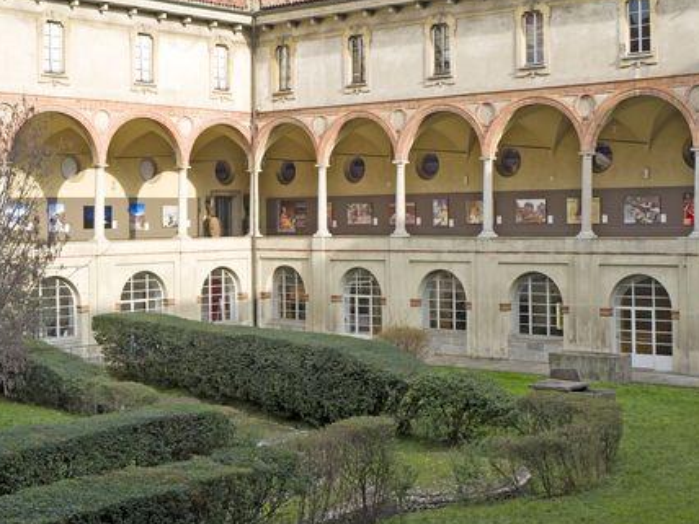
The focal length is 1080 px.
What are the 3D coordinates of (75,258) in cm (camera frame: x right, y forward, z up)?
(-739, 2966, 11)

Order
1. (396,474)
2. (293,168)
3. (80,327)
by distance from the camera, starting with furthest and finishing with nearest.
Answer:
(293,168)
(80,327)
(396,474)

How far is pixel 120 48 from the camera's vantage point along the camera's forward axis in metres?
30.3

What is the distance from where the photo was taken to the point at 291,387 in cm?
2018

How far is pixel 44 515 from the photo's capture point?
29.2ft

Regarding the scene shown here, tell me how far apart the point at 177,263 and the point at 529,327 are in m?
10.4

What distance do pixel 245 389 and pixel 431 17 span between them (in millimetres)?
13093

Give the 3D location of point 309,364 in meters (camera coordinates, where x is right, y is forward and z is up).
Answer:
(-0.71, 19.71, -1.84)

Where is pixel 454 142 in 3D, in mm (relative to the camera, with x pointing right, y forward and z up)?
(3264, 33269, 3693)

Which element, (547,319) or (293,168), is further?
(293,168)

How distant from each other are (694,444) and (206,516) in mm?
9763

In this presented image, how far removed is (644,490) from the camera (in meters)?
14.0

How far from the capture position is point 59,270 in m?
29.1

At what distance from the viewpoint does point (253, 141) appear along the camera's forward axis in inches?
1327

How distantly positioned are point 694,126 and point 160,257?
50.1 feet

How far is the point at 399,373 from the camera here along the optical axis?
1828cm

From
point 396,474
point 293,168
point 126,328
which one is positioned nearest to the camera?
point 396,474

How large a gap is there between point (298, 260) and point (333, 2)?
7.90 m

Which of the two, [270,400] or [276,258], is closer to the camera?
[270,400]

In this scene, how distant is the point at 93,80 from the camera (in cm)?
2973

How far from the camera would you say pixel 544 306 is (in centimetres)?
2883

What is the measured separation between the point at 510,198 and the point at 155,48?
1136 centimetres

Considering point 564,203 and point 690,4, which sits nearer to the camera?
point 690,4
